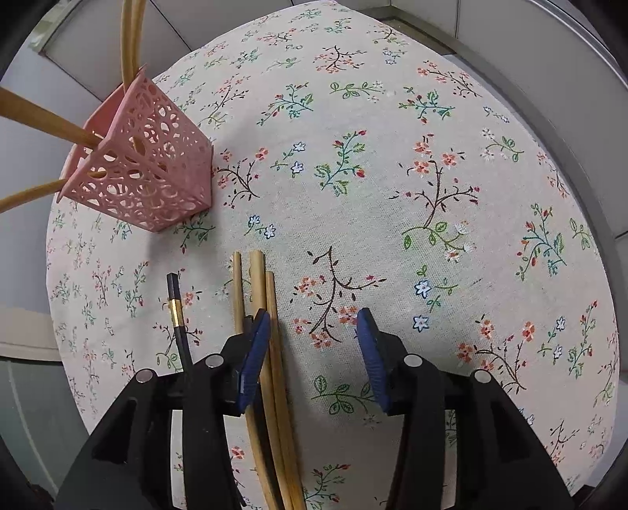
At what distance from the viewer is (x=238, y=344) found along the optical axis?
8.8 centimetres

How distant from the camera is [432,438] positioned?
0.146 ft

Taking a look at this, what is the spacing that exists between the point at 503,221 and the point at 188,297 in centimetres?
21.1

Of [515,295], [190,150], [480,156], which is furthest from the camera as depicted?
[190,150]

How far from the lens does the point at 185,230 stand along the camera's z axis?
0.166m

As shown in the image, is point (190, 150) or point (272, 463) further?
point (190, 150)

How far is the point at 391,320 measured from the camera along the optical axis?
11.7 cm

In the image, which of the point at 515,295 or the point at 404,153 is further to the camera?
the point at 404,153

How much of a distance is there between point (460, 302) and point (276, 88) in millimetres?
217

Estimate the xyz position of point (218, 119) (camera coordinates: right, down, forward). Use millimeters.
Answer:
(-90, -127, 186)

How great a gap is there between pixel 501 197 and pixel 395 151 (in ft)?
0.244

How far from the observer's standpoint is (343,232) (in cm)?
13.5

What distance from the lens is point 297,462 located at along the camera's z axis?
4.28 inches

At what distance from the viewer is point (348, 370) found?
117mm

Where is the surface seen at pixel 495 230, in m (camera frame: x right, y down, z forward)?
(0.104, -0.015, 0.110)

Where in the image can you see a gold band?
[175,308]

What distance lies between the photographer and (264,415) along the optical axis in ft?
0.391
